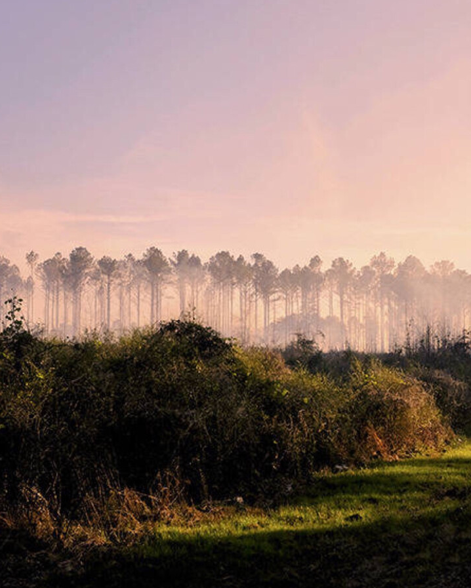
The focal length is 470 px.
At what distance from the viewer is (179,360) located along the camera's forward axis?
11.3 meters

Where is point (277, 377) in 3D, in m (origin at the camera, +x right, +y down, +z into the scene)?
(1.17, 2.31, 12.86)

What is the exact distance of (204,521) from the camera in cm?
858

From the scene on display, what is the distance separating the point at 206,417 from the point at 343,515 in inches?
131

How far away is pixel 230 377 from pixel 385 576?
20.4 ft

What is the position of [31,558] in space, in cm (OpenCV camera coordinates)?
(-290, 378, 683)

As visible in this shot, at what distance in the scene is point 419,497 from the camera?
972 centimetres

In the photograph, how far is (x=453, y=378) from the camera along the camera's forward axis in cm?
2279

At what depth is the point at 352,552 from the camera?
7.39 metres

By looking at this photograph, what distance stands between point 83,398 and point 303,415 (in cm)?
551

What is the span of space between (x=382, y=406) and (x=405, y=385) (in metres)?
1.98

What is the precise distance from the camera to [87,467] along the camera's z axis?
28.0 ft

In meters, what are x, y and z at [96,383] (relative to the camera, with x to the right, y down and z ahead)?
(-2.70, 1.77, 9.38)

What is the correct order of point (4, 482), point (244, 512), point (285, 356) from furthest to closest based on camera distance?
point (285, 356)
point (244, 512)
point (4, 482)

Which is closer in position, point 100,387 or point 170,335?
point 100,387

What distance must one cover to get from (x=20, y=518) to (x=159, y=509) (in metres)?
2.29

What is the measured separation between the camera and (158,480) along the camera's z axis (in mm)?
9133

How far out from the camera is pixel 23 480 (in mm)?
7863

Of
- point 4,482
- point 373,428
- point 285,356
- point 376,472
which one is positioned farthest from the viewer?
point 285,356

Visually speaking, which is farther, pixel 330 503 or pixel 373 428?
pixel 373 428

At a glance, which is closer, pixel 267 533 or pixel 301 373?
pixel 267 533

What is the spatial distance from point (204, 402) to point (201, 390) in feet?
0.96

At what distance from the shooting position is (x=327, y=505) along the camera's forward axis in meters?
9.42
